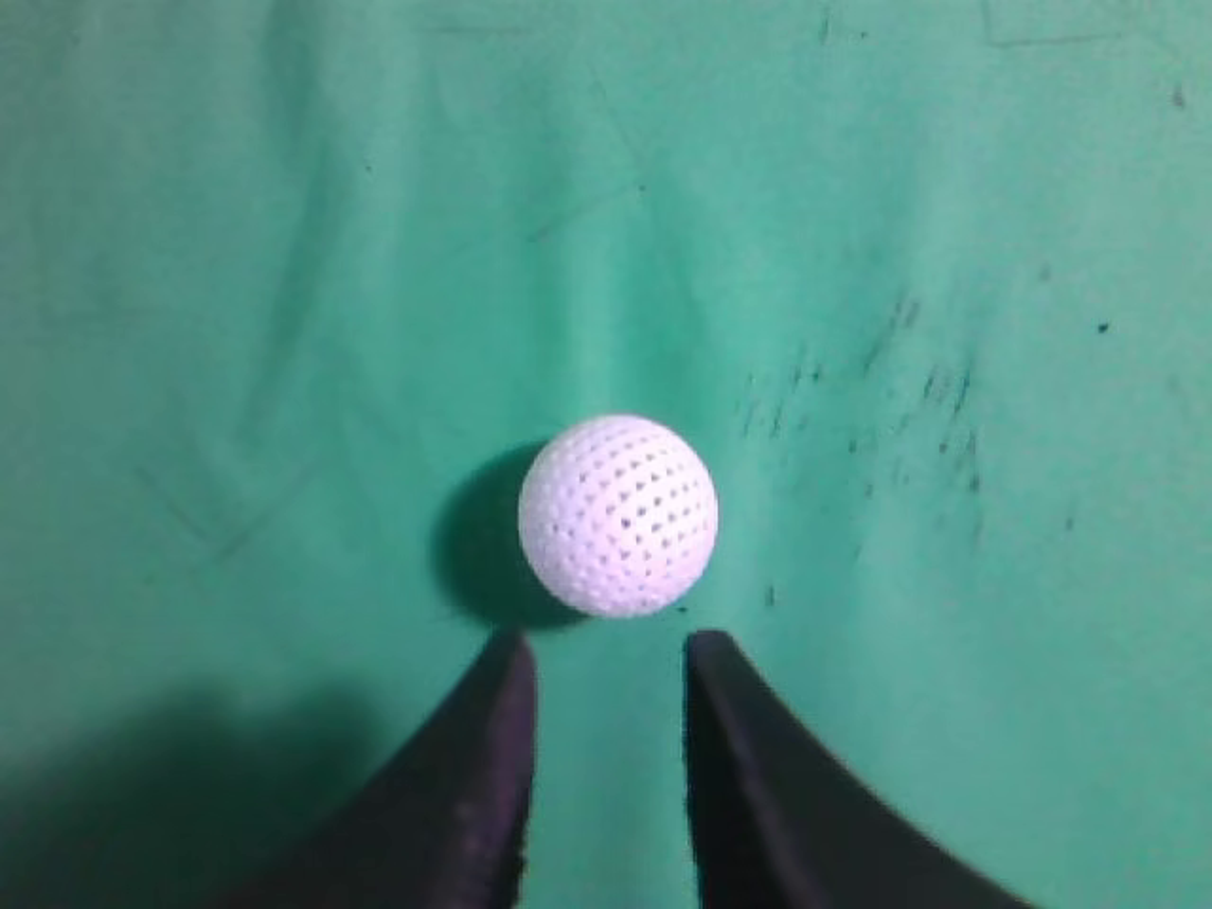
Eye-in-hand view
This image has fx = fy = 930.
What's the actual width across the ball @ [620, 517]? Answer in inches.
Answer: 1.6 inches
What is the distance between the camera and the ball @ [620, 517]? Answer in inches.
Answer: 6.8 inches
